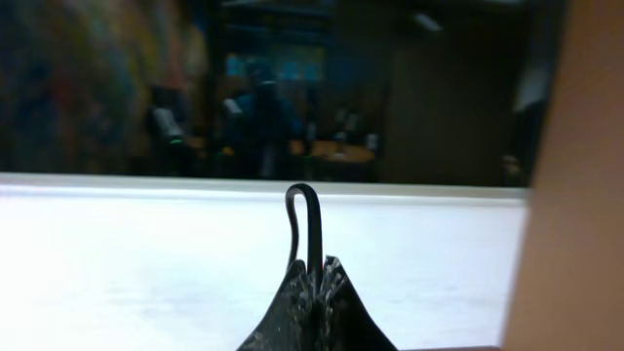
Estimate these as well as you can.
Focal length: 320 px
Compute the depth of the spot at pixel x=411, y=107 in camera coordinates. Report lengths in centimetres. about 80.4 centimetres
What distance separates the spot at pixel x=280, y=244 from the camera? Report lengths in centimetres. about 61.0 centimetres
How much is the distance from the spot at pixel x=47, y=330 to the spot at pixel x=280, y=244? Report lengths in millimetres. about 474 millimetres
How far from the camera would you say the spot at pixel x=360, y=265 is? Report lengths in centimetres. about 64.5 centimetres
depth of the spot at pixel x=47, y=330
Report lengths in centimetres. about 60.0 centimetres
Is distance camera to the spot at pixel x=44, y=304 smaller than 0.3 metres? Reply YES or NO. NO
